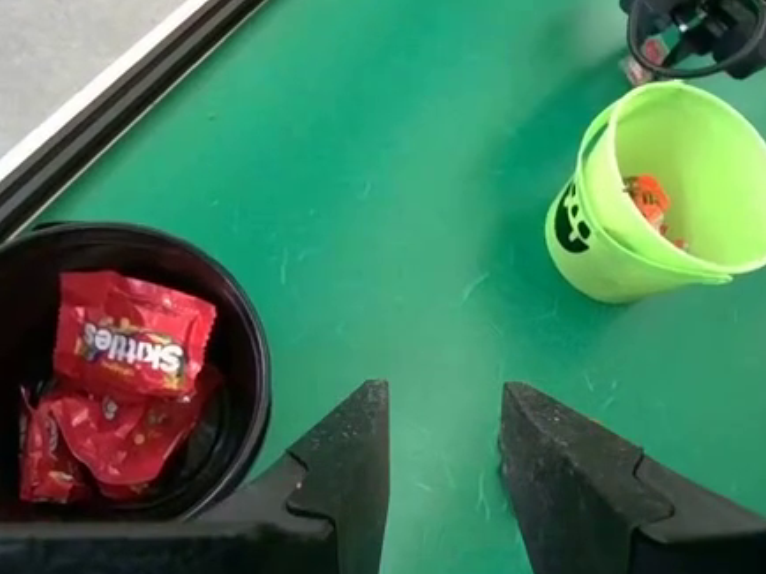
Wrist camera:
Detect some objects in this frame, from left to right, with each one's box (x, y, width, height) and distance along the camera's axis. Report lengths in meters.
1. red candy bag: [19, 394, 71, 109]; 0.276 m
2. red candy bag: [41, 367, 180, 133]; 0.307 m
3. red candy bag: [53, 272, 162, 127]; 0.301 m
4. orange candy wrapper: [625, 175, 62, 76]; 0.458 m

